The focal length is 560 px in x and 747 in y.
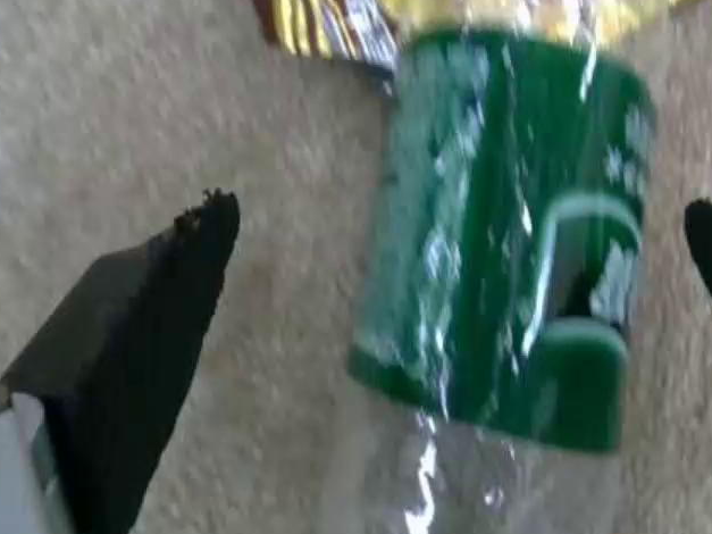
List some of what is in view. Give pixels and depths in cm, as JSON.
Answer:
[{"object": "bottle", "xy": [504, 227], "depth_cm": 9.5}]

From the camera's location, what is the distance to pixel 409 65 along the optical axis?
0.113 metres

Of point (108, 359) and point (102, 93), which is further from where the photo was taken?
point (102, 93)

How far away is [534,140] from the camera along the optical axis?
0.310ft

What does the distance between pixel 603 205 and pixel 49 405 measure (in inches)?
3.43

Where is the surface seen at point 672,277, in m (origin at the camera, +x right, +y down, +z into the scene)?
(0.093, 0.003, 0.153)

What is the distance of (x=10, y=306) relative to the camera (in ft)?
0.492

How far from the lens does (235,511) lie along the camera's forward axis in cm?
14.4

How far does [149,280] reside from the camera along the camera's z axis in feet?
0.311

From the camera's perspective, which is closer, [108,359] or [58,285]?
[108,359]

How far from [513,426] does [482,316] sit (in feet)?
0.049

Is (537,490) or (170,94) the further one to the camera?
(170,94)

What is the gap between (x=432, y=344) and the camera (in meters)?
0.099

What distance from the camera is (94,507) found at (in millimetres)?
81

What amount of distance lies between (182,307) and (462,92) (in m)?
0.059

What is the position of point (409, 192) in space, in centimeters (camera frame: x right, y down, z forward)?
(1.1, -1.1, 10.6)

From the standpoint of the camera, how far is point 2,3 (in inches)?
6.27

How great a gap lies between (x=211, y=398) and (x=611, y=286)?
100 millimetres
